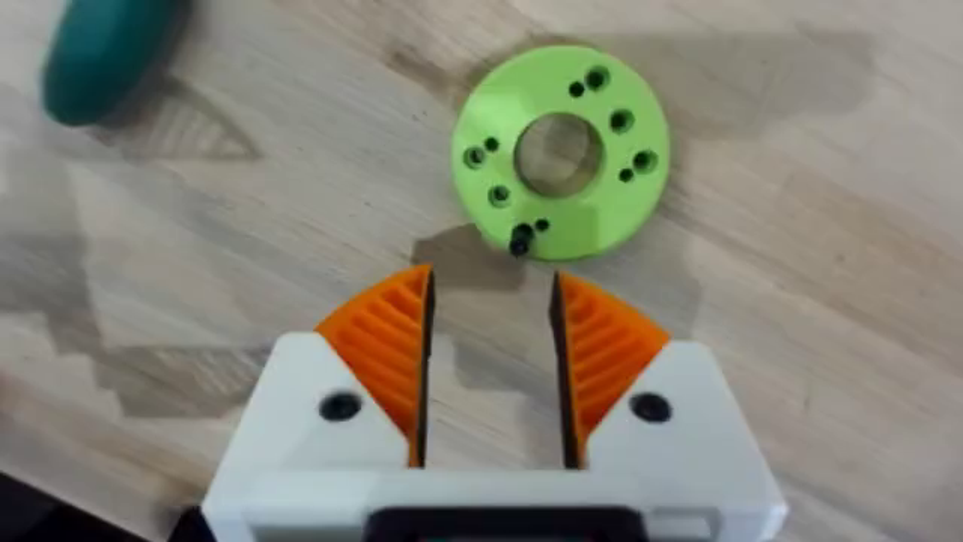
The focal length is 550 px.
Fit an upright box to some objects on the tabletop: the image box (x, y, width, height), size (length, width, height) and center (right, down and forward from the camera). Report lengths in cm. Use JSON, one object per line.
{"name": "green plastic disc", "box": [451, 45, 219, 215], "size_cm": [8.8, 8.6, 2.0], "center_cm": [3.3, -5.0, 23.6]}

